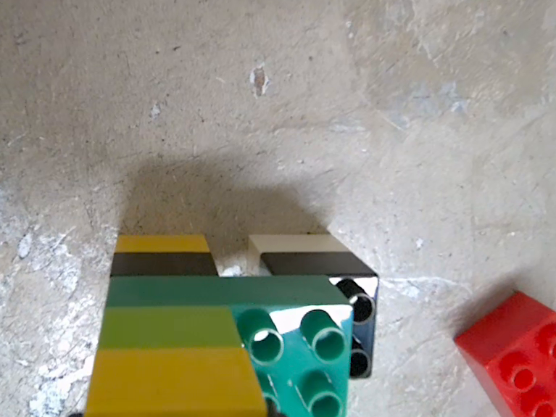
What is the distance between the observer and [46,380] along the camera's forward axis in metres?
0.175

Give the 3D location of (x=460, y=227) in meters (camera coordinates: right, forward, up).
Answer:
(0.066, 0.205, -0.005)

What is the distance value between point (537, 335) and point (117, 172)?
16.0 cm

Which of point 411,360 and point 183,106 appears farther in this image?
point 411,360

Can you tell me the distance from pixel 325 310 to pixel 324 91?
0.255 feet

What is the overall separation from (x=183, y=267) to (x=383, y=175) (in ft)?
0.279

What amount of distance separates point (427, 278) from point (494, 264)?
0.027m

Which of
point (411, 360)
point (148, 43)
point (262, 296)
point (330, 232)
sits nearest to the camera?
point (262, 296)

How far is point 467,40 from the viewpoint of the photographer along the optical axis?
188mm

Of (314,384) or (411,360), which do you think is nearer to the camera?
(314,384)

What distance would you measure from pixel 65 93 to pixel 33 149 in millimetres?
22

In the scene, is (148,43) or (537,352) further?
(537,352)

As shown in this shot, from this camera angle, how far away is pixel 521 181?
207 millimetres

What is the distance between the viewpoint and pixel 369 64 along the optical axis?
0.592ft

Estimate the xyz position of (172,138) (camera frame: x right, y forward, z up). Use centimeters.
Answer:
(-3.8, 16.8, 2.4)

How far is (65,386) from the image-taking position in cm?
17.7

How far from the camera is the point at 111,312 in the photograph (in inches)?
4.51

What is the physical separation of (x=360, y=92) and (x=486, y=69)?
1.86 inches

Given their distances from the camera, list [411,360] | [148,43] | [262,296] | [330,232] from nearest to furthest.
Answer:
[262,296], [148,43], [330,232], [411,360]

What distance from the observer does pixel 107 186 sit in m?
0.165

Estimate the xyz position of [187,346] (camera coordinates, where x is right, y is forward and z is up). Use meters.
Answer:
(-0.020, 0.103, -0.027)

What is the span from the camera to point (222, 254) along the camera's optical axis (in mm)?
182

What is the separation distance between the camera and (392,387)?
213 millimetres
